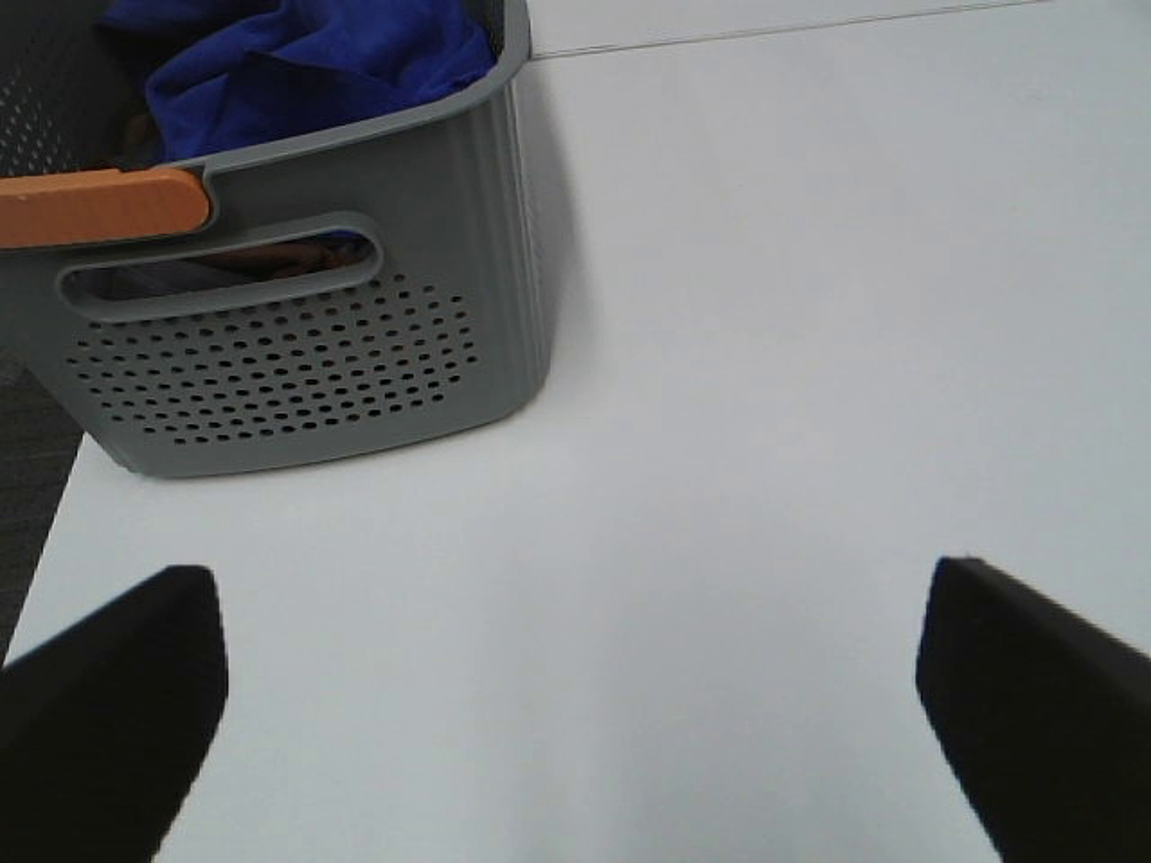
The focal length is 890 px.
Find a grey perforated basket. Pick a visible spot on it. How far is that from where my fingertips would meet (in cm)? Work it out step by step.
Where the fingertips would meet: pixel (571, 625), depth: about 12.1 cm
Grey perforated basket: pixel (405, 346), depth: about 39.5 cm
Ahead = object depth - fingertip depth = 39.5 - 12.1 = 27.4 cm
Right of the fingertips: about -7.4 cm
Down from the fingertips: about -5.2 cm
Total distance = sqrt(ahead^2 + right^2 + down^2) = sqrt(27.4^2 + (-7.4)^2 + (-5.2)^2) = 28.9 cm
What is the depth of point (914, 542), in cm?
40.0
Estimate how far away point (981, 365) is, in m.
0.462
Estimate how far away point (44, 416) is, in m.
1.502
